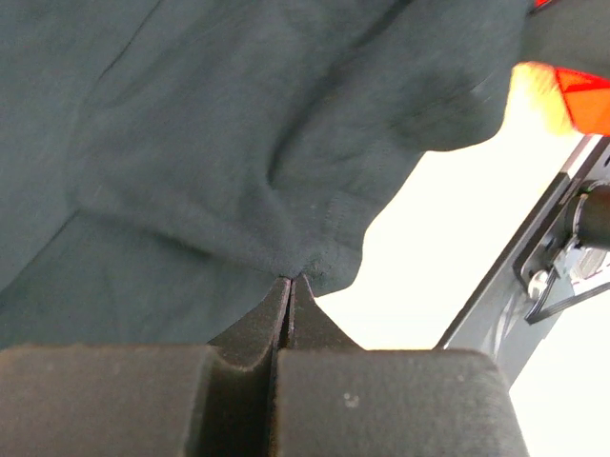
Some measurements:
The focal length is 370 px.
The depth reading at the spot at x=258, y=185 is 20.1 cm.
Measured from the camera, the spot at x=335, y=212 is 22.8 cm away.
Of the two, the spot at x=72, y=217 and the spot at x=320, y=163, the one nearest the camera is the spot at x=72, y=217.
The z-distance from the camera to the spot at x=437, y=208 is 27.6 cm.
